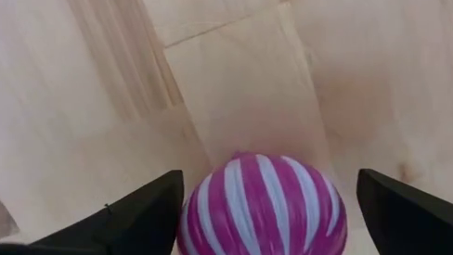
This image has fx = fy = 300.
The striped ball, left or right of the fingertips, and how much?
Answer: 0.5 cm left.
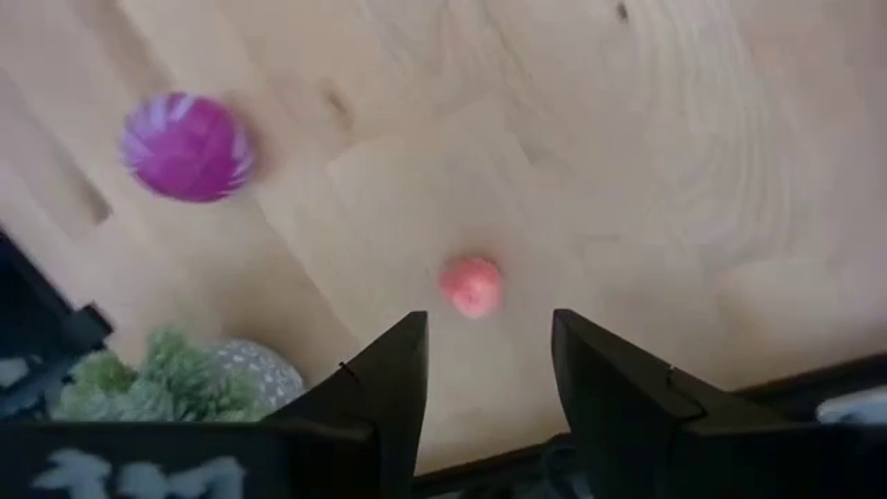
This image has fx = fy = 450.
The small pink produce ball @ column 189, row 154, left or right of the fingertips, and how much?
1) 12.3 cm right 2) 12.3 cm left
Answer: 2
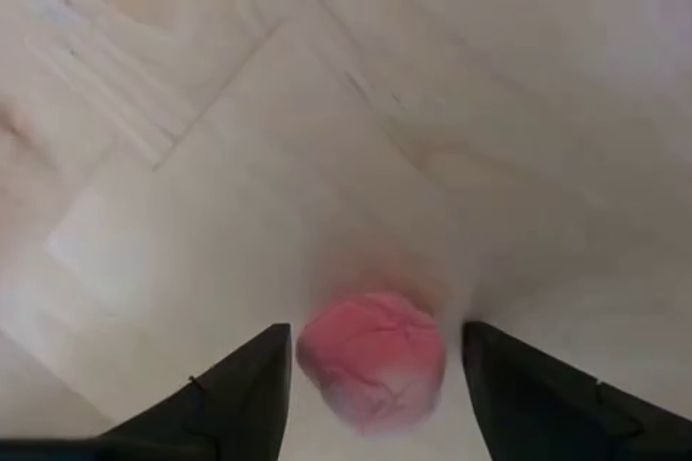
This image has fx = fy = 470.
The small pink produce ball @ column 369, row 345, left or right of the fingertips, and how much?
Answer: 0.3 cm left.
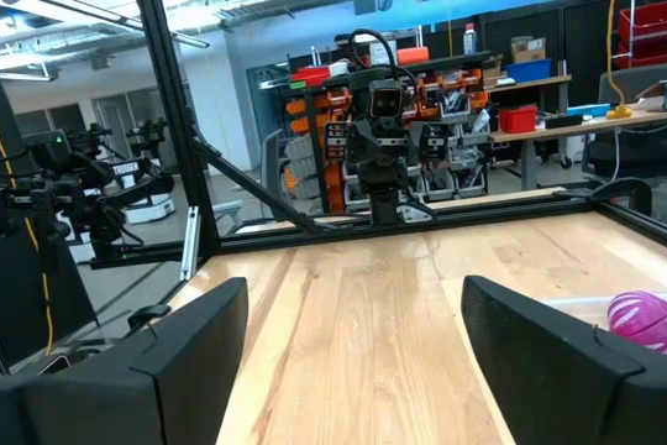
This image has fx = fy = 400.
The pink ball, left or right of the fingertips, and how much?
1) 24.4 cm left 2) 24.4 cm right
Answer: 2
